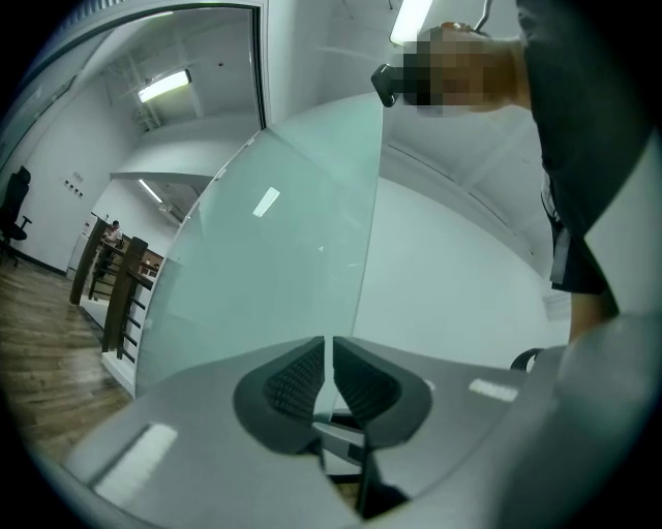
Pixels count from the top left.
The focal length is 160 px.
[request] What's the camera depth reading for the spot at pixel 412,218? [meters]
[reply] ~0.917 m
[request] Under 0.4 m from the camera, the spot at pixel 403,198?
[reply] no
[request] If you measured from the camera, would the spot at pixel 464,206 or the spot at pixel 440,321 be closer?
[reply] the spot at pixel 440,321
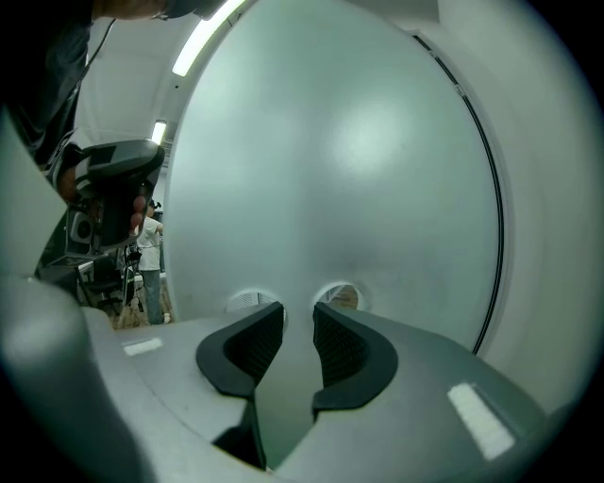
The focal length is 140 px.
[request] What's the camera depth reading for the spot at pixel 376,350? [meters]
[reply] ~0.051 m
[request] Under 0.03 m from the camera, the spot at pixel 373,347?
[reply] no
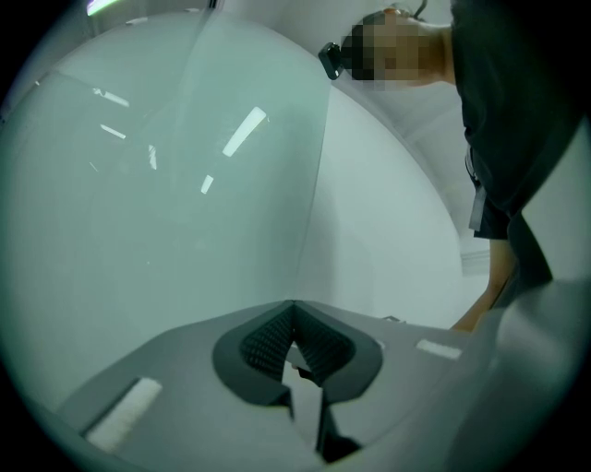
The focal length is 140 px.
[request] What's the camera depth reading for the spot at pixel 339,221? [meters]
[reply] ~0.370 m
[request] Under 0.5 m from the camera, the spot at pixel 335,196?
[reply] yes
